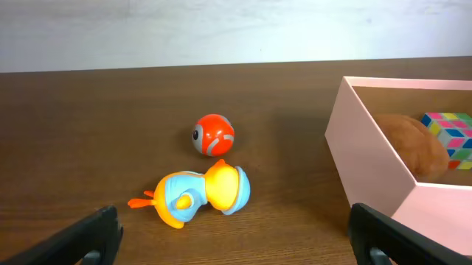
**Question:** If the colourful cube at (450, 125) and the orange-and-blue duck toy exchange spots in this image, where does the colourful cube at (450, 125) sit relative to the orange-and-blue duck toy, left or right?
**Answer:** left

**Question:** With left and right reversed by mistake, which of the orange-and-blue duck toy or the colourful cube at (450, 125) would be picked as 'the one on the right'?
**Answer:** the orange-and-blue duck toy

